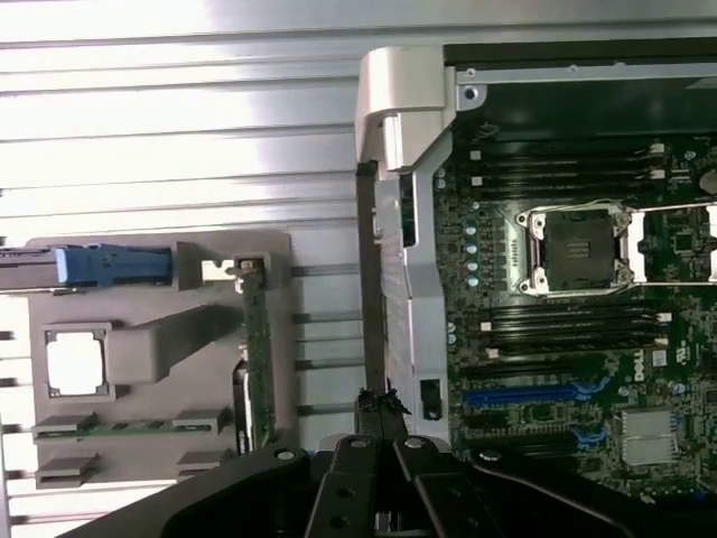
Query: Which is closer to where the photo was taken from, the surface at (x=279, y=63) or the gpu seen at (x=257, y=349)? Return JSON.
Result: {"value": "gpu seen at (x=257, y=349)"}
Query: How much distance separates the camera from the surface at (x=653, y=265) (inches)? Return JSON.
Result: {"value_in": 14.3}
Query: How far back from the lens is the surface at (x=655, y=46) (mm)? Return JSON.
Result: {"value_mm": 209}
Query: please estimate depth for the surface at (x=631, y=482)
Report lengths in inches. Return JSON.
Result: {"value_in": 14.6}
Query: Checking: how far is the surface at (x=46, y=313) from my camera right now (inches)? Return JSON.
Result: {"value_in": 14.3}
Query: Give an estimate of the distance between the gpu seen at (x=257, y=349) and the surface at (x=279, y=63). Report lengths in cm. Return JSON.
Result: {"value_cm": 23.7}
